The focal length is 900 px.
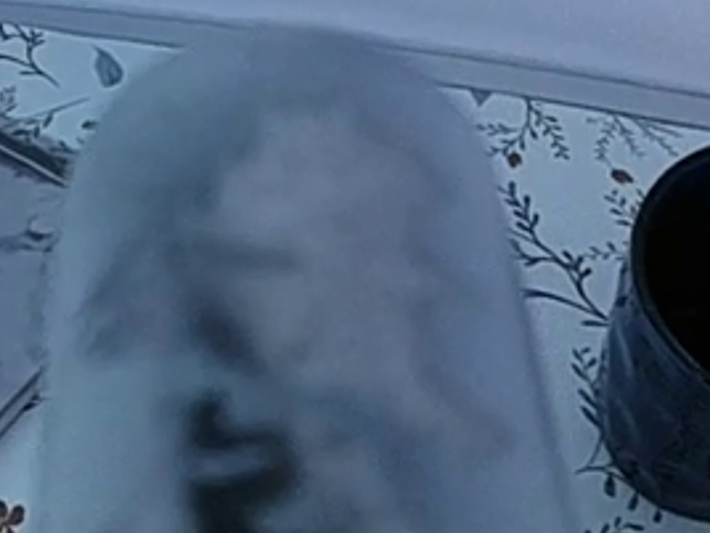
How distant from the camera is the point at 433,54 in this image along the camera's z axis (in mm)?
401

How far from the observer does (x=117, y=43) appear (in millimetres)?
413

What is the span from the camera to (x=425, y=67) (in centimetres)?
39.3

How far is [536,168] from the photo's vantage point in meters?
0.353

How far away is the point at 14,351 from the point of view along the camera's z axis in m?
0.312

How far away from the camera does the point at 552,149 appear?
14.09 inches

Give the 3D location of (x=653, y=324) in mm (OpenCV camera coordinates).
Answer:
(72, 15, 210)

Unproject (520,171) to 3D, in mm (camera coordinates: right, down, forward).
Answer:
(66, -37, 352)

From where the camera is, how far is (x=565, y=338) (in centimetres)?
30.7

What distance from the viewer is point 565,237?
33.1cm

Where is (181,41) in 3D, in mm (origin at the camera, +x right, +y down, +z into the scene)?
(-82, -106, 413)

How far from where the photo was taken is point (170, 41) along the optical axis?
41.2 cm
